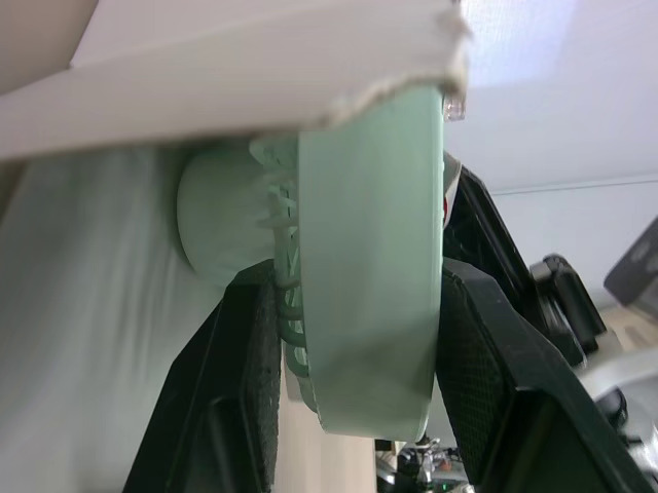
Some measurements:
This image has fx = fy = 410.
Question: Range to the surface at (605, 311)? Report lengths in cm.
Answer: 16.5cm

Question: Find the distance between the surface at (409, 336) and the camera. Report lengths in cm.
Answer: 7.4cm

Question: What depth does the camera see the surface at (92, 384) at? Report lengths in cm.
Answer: 9.1cm

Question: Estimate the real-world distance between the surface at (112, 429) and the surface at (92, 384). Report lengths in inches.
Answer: 0.5in

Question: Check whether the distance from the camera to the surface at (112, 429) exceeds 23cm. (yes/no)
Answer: no

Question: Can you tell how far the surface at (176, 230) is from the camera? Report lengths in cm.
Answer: 13.1cm

